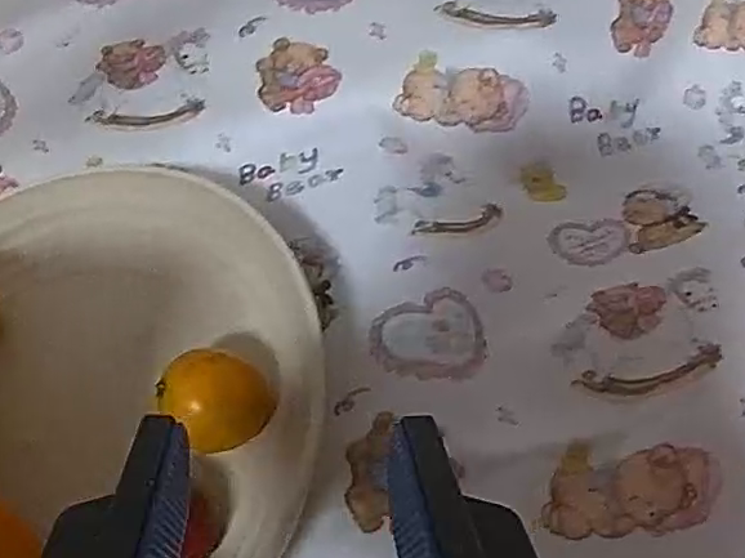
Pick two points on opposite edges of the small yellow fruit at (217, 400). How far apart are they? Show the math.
Actual span ≈ 2.8 cm
Opposite edges: (177, 357), (252, 437)
Span in the image = √((252 - 177)² + (437 - 357)²) = 110 px
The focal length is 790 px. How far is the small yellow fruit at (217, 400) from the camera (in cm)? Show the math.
Distance = focal length · actual span / span in the image = 790 · 2.8 / 110 = 20.1 cm
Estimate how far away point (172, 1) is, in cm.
24.9
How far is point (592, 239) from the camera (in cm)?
25.3
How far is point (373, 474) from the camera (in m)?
0.195
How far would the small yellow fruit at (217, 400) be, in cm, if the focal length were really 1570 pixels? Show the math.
Distance = focal length · actual span / span in the image = 1570 · 2.8 / 110 = 40.0 cm
